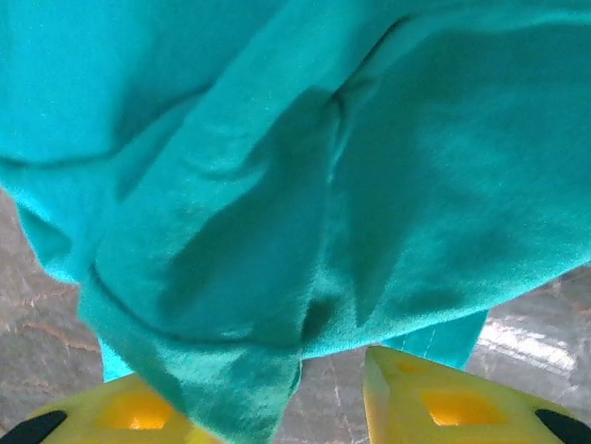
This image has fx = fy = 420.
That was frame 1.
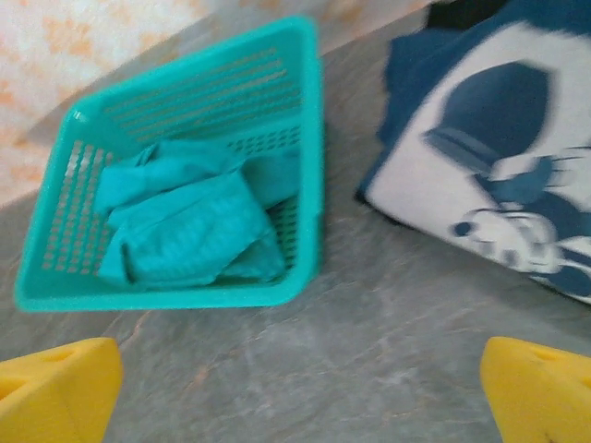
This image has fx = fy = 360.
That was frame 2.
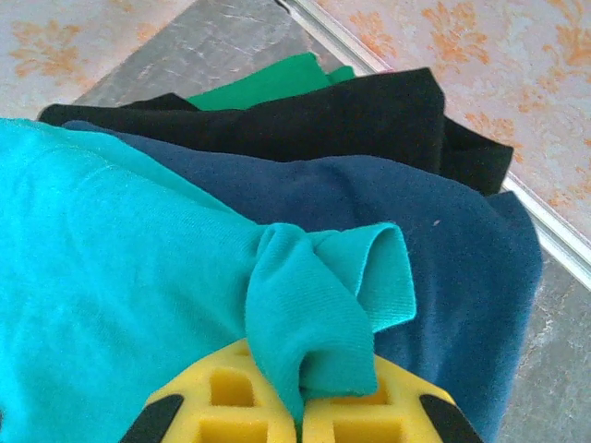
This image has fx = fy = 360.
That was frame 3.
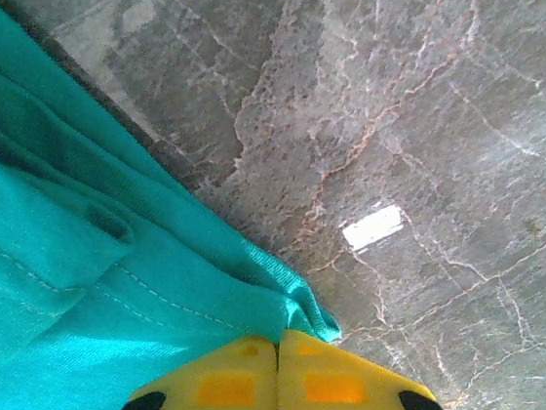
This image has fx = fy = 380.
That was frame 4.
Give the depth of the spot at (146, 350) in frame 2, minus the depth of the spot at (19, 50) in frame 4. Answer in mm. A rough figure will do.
347

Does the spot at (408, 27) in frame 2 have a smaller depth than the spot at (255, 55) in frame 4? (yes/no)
No

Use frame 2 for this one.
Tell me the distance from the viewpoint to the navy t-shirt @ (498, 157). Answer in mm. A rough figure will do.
207

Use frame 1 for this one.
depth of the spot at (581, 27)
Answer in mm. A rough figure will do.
81

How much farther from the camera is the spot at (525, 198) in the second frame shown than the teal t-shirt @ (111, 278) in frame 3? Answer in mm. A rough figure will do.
77

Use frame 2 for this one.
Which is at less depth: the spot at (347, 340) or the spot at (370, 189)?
spot at (370, 189)

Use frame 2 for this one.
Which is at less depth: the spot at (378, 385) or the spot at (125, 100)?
spot at (378, 385)

